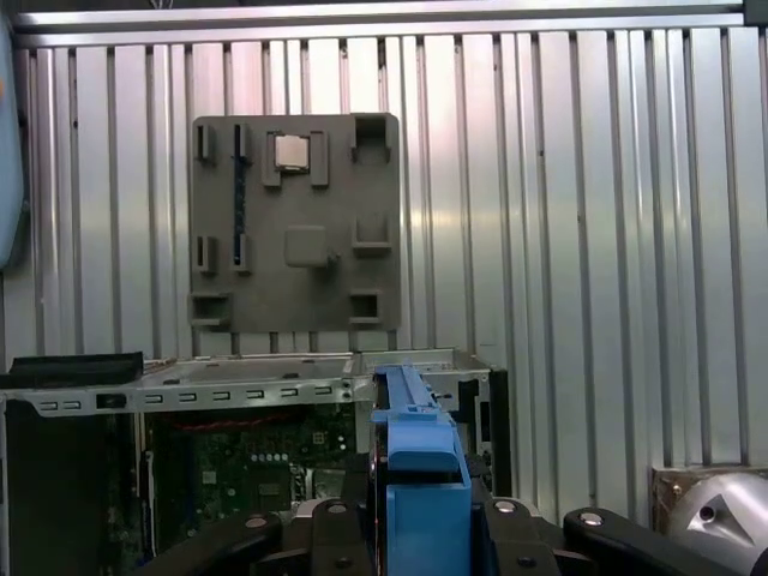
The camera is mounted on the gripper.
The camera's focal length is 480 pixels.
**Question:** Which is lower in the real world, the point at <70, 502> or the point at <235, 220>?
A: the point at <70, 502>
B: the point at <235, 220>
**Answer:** B

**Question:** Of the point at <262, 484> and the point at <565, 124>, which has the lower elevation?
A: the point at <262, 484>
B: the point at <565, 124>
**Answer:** B

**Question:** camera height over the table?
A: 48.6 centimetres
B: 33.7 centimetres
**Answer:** A

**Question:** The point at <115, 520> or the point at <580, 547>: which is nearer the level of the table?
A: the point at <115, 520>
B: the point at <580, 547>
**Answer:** A

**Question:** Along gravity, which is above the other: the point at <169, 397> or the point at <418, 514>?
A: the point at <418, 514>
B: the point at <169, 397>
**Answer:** A

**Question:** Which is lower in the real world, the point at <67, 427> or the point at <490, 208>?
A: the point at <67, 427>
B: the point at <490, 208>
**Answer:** B

